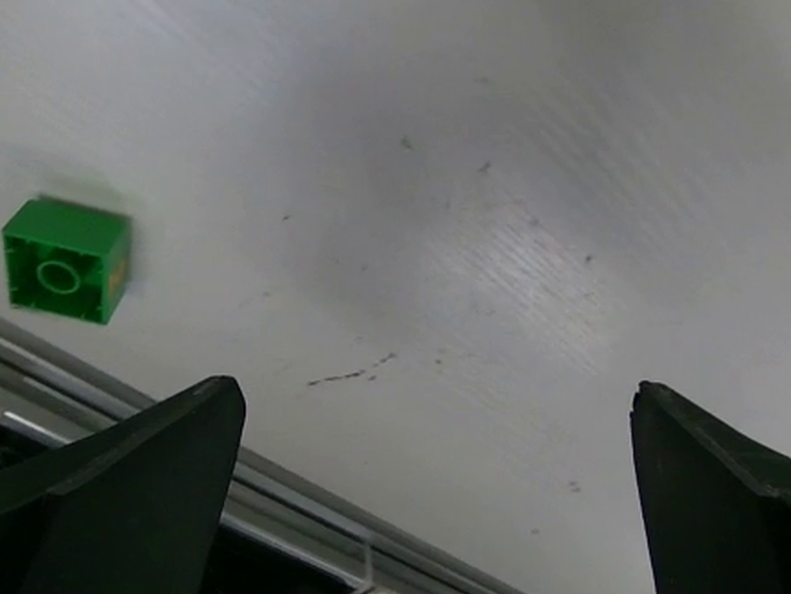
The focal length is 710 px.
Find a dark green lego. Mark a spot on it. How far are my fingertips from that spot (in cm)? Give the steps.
Where the fingertips would meet: pixel (425, 396), depth ≈ 14.9 cm
Dark green lego: pixel (65, 248), depth ≈ 21.8 cm
Ahead = object depth − fingertip depth = 21.8 − 14.9 = 6.9 cm
Right of the fingertips ≈ -11.5 cm
Down from the fingertips ≈ -3.8 cm
Distance = √(ahead² + right² + down²) = √(6.9² + (-11.5)² + (-3.8)²) = 13.9 cm
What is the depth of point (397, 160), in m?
0.225
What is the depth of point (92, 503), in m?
0.093
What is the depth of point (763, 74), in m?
0.207
